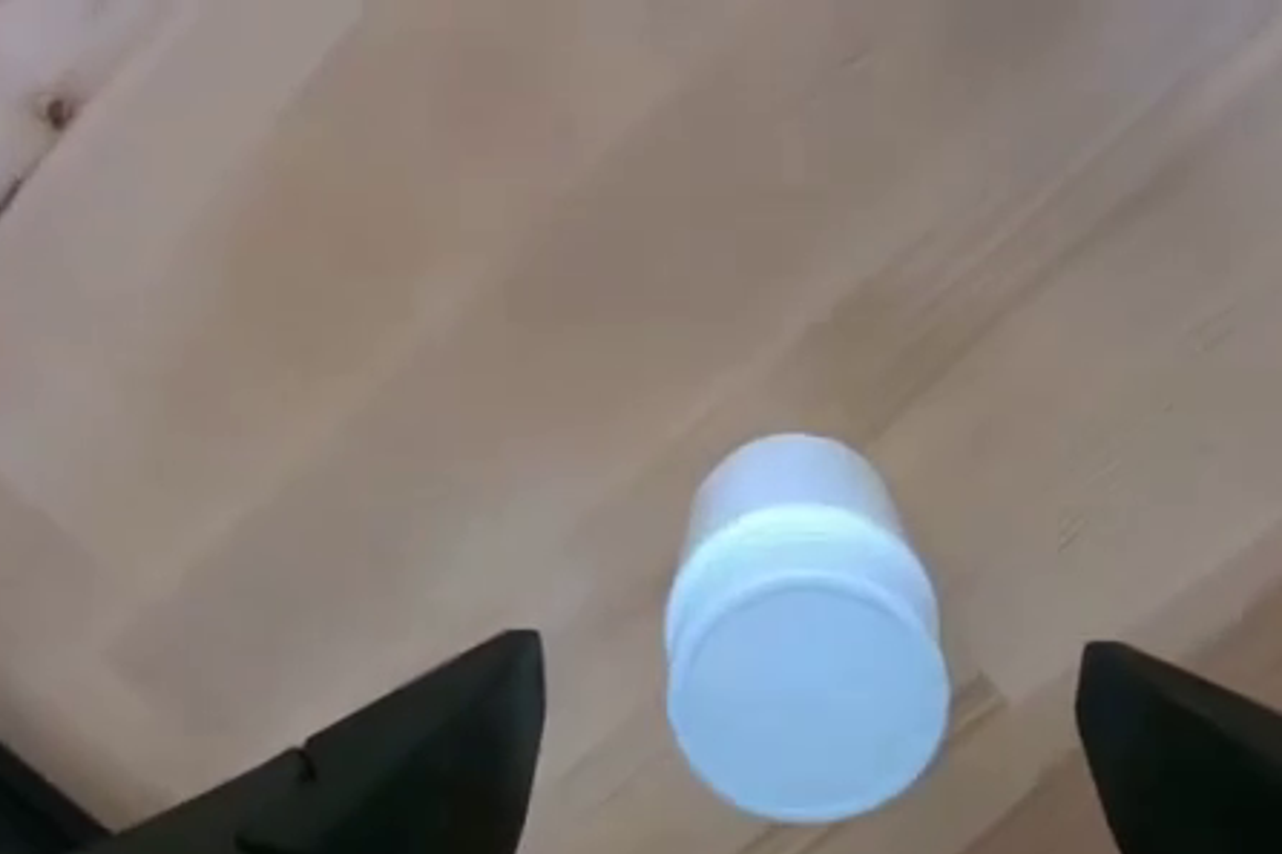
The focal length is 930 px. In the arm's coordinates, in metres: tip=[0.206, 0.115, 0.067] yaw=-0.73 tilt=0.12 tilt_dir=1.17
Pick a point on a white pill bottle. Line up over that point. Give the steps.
White pill bottle: at (803, 634)
Where the gripper would land: (825, 666)
Gap right in the picture: about -0.003 m
Gap up in the picture: about 0.004 m
Picture right, in the arm's axes = (cos(yaw), sin(yaw)) = (cos(-0.73), sin(-0.73)) = (0.745, -0.667)
Picture up, in the arm's axes = (-sin(yaw), cos(yaw)) = (0.667, 0.745)
Move = gap right * picture right + gap up * picture up = -0.003 * (0.745, -0.667) + 0.004 * (0.667, 0.745) = (0.000, 0.005) m
Target = tip + move = (0.206, 0.115) + (0.000, 0.005) = (0.206, 0.120) m
Length of the move = sqrt(0.000^2 + 0.005^2) = 0.005 m
Lined up to begin with (within 0.02 m)? 0.005 < 0.02, so yes
